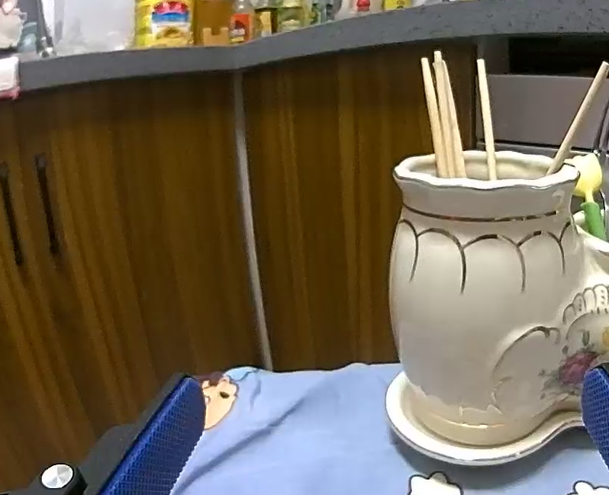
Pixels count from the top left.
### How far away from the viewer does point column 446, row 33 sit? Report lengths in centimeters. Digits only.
45.6

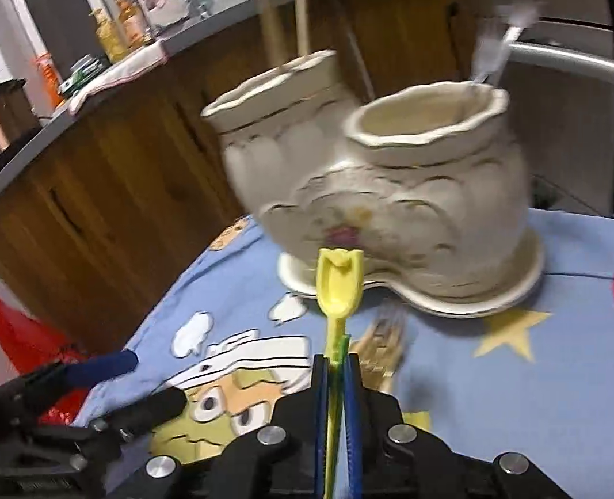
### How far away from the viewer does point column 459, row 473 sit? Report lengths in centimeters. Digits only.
5.8

